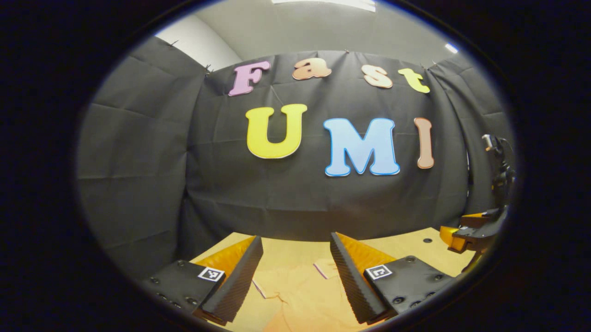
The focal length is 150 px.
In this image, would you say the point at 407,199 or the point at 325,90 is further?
the point at 325,90

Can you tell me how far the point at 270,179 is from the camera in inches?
29.05

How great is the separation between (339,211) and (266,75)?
1.102m

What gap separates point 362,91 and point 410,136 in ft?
1.307

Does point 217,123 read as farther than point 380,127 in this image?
Yes

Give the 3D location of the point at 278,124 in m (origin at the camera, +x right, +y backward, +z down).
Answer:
(-0.096, -0.789, -0.292)

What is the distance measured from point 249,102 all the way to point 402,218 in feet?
3.940

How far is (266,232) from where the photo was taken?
70.8 centimetres

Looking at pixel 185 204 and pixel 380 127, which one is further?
pixel 185 204

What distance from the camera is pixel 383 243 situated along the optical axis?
0.537 meters

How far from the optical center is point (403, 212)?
593mm

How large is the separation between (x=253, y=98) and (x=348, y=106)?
0.595m

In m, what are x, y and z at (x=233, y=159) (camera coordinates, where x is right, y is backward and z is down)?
(-0.359, -0.794, -0.066)

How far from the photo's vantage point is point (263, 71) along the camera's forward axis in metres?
0.865

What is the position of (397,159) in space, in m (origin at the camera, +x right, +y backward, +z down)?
(0.507, -0.610, -0.057)

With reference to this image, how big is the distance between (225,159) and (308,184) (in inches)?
20.11

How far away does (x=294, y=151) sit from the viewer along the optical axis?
29.12 inches

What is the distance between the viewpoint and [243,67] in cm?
91.0

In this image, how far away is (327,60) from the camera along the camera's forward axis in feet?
2.530

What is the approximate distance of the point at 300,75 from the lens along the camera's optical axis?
2.653ft

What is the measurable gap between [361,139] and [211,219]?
3.326 ft
